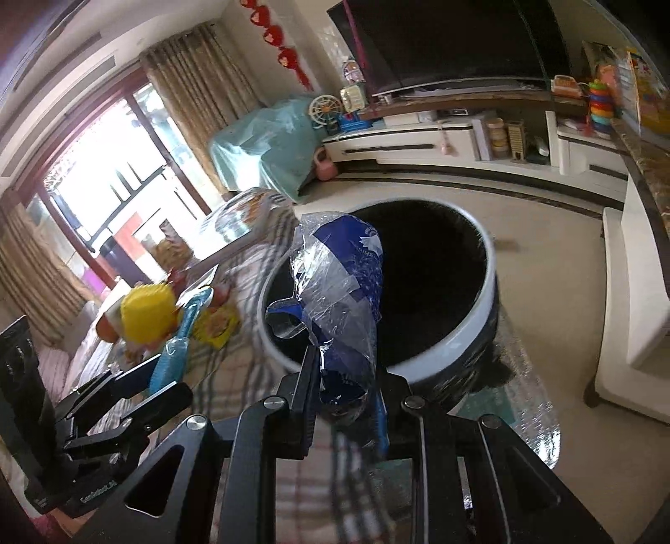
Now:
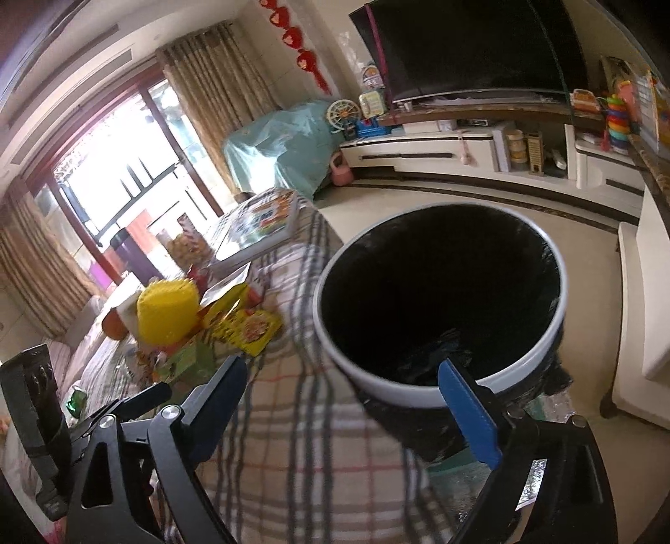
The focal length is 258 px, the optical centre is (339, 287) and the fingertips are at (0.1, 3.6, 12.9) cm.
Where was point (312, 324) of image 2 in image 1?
[257, 319]
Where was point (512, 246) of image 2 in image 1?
[451, 238]
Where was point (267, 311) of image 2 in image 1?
[229, 309]
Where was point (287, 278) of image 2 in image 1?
[249, 277]
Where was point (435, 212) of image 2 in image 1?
[380, 208]
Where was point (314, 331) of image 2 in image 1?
[258, 325]
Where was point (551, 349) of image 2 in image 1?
[477, 339]
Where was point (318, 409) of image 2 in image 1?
[260, 393]
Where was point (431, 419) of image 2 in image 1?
[354, 405]
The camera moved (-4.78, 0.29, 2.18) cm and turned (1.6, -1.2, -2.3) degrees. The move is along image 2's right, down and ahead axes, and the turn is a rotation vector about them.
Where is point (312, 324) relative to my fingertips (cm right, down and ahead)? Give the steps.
In image 1: (257, 319)
Lens distortion: small
With the camera's turn undone = (257, 319) rotated by (-1.6, 1.2, 2.3) degrees = (261, 323)
Disparity in x = 261 - 312 = -51 px
Pixels from centre = 261 - 339 = -78 px
Depth = (focal length · move right - pixels from centre · move ahead) / disparity = (258 · (-4.78) - (-78) · 2.18) / (-51) = (-1233.24 - (-170.04)) / (-51) = -1063.2 / (-51) = 20.8 cm
Right of the camera ≈ -2.3 cm
Down from the camera ≈ 3.1 cm
From the fingertips = (right, down, depth) - fingertips = (-2.3, 3.1, 20.8) - (0.1, 3.6, 12.9) = (-2.4, -0.5, 7.9) cm
Between the fingers? no
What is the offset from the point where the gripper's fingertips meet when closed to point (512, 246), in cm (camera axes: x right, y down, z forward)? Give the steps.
In image 1: (451, 238)
Lens distortion: too large to triangulate
Estimated depth ≈ 19.7 cm
Right of the camera ≈ 15.9 cm
Down from the camera ≈ -3.8 cm
From the fingertips = (right, down, depth) - fingertips = (15.9, -3.8, 19.7) - (0.1, 3.6, 12.9) = (15.8, -7.4, 6.8) cm
Between the fingers? no
